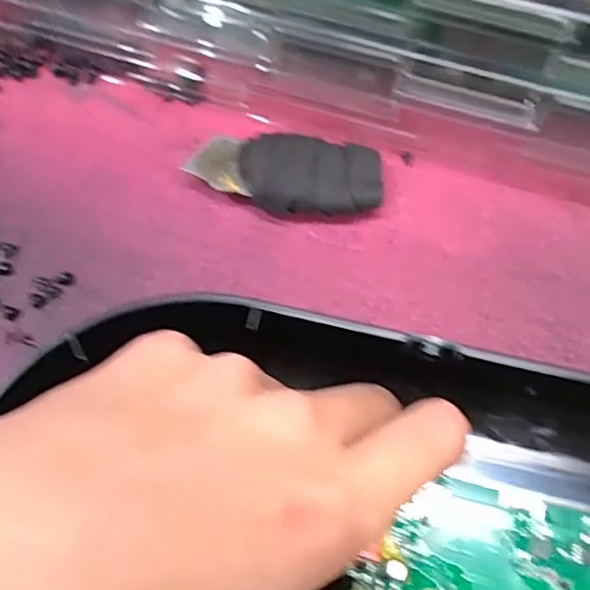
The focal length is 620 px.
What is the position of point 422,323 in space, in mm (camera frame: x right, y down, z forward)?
(47, 11, 229)

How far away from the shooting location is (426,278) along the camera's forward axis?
234 millimetres

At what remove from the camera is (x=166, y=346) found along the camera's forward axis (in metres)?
0.168

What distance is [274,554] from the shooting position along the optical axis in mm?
135

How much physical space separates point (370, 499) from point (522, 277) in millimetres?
122

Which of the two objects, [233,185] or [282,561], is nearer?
[282,561]

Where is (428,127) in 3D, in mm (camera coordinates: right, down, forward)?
(55, -68, 255)

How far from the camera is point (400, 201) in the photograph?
24.4 centimetres

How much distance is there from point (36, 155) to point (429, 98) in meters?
0.158

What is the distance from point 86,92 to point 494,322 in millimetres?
191

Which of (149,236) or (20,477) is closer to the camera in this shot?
(20,477)

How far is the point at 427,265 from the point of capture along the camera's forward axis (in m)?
0.236

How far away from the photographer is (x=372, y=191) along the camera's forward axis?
0.229 metres

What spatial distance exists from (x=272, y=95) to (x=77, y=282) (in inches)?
4.28

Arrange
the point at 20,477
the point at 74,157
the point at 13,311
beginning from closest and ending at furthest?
the point at 20,477 → the point at 13,311 → the point at 74,157

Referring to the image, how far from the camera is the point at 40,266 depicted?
0.236m

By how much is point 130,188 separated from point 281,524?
6.24 inches

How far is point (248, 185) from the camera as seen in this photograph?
0.232 metres

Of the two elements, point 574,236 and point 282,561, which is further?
point 574,236

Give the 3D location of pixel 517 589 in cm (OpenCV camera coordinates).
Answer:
(6.8, 9.0, 19.1)

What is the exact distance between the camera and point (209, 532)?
0.132 m

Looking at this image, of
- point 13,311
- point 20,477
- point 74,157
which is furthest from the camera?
point 74,157

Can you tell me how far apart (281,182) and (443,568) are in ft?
0.459
